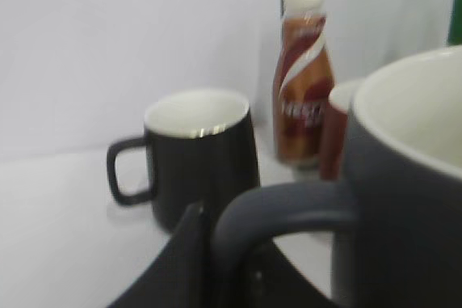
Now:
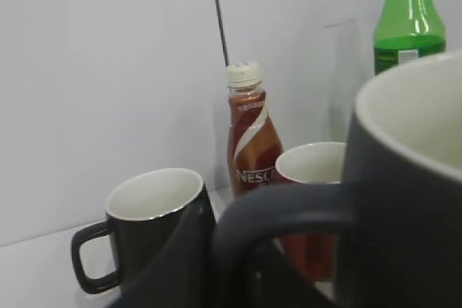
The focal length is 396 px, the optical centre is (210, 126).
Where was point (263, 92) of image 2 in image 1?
[323, 17]
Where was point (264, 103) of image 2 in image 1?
[322, 29]
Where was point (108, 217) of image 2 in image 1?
[146, 129]
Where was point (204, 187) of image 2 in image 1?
[249, 111]
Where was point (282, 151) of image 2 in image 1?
[334, 85]
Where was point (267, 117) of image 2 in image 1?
[324, 46]
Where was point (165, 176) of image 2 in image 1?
[206, 98]
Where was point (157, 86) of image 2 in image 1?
[203, 5]
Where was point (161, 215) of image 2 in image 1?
[201, 135]
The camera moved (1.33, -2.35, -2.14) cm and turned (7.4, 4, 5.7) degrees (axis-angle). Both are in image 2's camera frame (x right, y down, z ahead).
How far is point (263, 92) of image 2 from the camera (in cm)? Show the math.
Match in image 1: (323, 17)
Lens distortion: small
With the camera's turn undone = (323, 17) rotated by (-7.4, -4, -5.7) degrees = (283, 63)
Shift in y = 63 - 92 = -29 px
Pixels from centre = 63 - 126 = -63 px
Depth = (focal length * move down - pixels from centre * move ahead) / shift = (396 * (-2.35) - (-63) * (-2.14)) / (-29) = (-930.6 - 134.82) / (-29) = -1065.42 / (-29) = 36.7 cm
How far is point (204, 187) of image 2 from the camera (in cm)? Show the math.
Match in image 1: (249, 111)
Lens distortion: small
With the camera's turn undone = (249, 111) rotated by (-7.4, -4, -5.7) degrees = (222, 160)
Shift in y = 160 - 187 = -27 px
Pixels from centre = 160 - 126 = 34 px
Depth = (focal length * move down - pixels from centre * move ahead) / shift = (396 * (-2.35) - 34 * (-2.14)) / (-27) = (-930.6 - (-72.76)) / (-27) = -857.84 / (-27) = 31.8 cm
